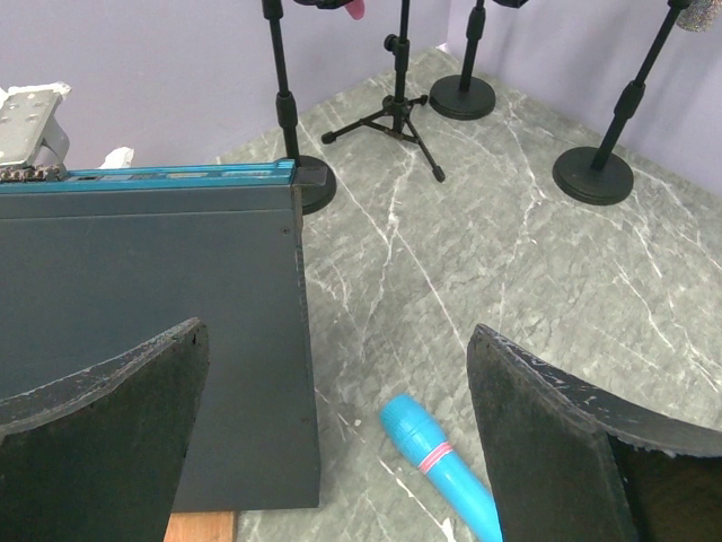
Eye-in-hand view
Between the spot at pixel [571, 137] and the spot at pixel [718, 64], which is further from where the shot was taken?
spot at pixel [571, 137]
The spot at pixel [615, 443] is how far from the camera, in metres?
0.065
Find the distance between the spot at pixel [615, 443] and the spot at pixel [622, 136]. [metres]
0.845
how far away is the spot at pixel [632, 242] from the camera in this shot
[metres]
0.633
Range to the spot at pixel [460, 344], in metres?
0.545
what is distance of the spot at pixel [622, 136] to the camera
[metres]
0.779
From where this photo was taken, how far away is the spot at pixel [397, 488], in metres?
0.454
